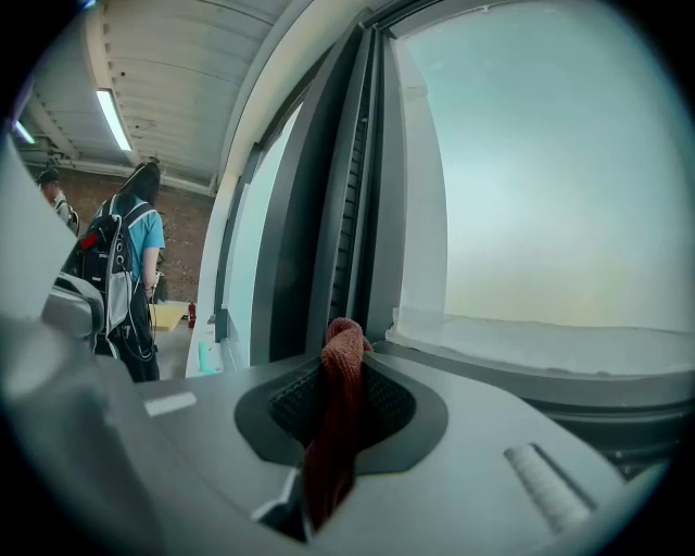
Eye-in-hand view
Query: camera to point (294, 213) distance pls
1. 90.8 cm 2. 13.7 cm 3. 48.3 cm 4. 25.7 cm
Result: 2.
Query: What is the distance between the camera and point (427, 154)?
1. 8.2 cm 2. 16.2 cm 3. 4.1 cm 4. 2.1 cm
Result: 2.
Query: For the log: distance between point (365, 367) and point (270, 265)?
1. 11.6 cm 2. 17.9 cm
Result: 1.
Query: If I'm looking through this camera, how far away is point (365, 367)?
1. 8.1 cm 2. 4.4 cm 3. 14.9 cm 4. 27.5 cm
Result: 1.
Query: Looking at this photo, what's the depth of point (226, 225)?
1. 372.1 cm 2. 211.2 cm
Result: 2.
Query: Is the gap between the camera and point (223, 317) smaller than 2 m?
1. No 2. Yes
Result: 2.
